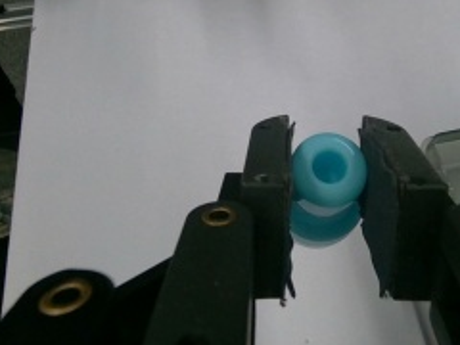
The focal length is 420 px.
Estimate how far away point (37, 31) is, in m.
0.267
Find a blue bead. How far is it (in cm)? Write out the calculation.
Pixel: (330, 171)
Endpoints: (328, 133), (328, 206)
Span in the image = 206 - 133 = 73 px
Physical span: about 1.4 cm
Distance from the camera = focal length * physical span / span in the image = 420 * 1.4 / 73 = 8.1 cm
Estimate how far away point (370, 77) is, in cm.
24.5
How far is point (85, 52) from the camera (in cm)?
25.8
